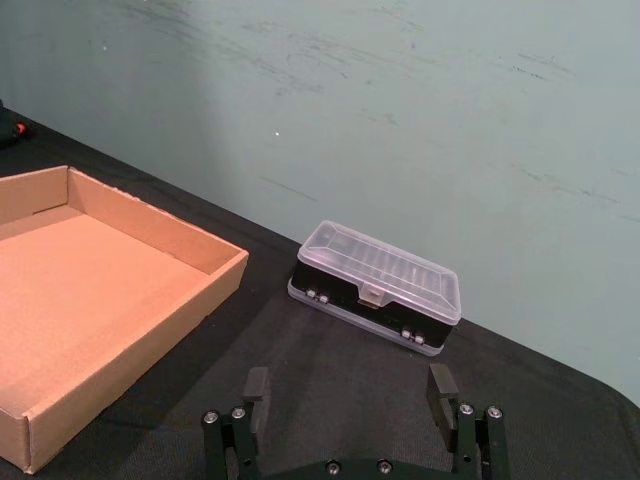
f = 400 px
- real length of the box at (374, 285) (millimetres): 150
